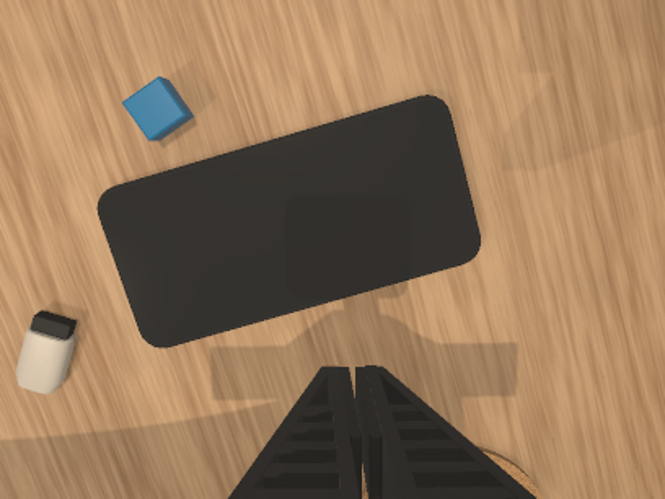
What is the distance between the camera and the plug seen at column 46, row 353? (Unit: centimetres) Number only.
Answer: 23.0
How far is the block seen at column 158, row 110 from me, looking through this camera? (Unit: centimetres) Number only.
Answer: 20.5
Estimate depth: point column 155, row 173. (Unit: centimetres) Number only.
Answer: 22.9
